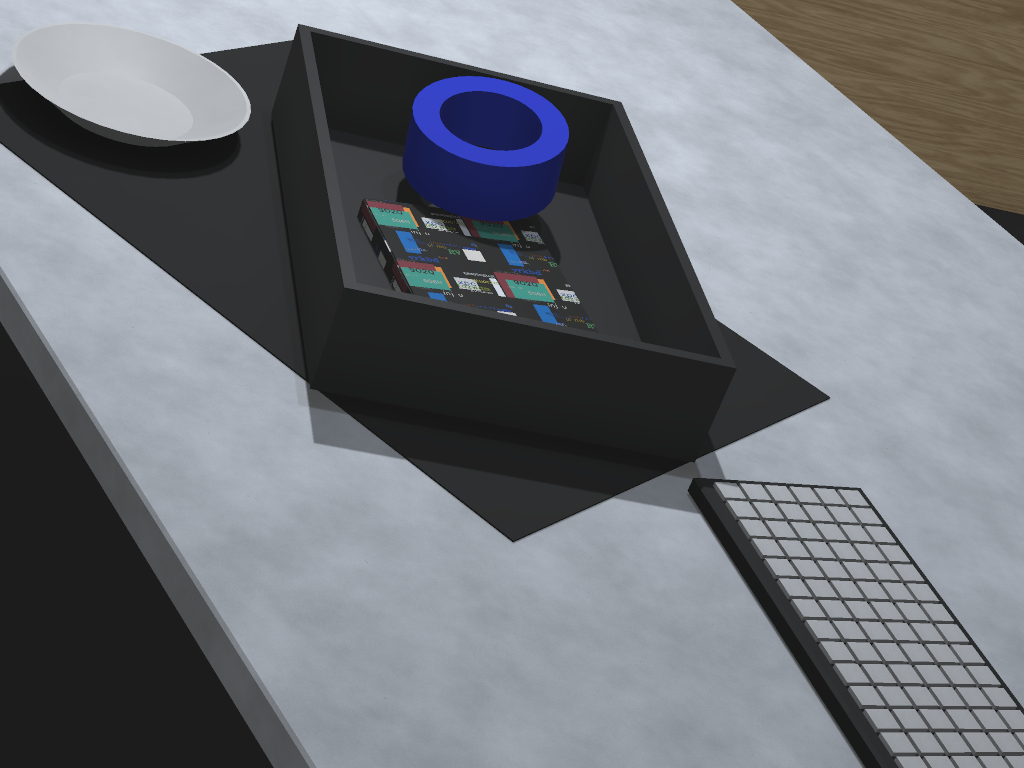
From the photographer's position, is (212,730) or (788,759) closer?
(788,759)

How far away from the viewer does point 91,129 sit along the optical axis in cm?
154.1

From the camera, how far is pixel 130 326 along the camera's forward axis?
4.446ft

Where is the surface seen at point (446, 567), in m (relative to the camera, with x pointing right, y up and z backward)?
(-0.037, -0.104, -1.250)

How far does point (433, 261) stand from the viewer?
1513 millimetres

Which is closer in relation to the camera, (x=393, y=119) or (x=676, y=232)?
(x=676, y=232)

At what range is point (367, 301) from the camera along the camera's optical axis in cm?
133.1

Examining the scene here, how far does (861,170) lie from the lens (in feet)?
6.460

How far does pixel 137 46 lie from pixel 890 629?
2.378 feet

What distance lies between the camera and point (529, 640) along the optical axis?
121.8 cm

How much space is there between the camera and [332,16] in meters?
1.870

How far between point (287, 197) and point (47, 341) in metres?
0.284

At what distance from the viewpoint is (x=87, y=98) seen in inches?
62.28

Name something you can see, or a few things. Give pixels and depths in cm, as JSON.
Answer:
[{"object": "plate", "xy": [130, 84], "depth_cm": 162.3}]

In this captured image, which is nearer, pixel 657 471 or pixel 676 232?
pixel 657 471

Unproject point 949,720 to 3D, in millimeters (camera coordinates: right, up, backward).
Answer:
(249, -191, -1255)

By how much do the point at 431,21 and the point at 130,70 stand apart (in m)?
0.374

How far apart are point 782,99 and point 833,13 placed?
229.7 centimetres
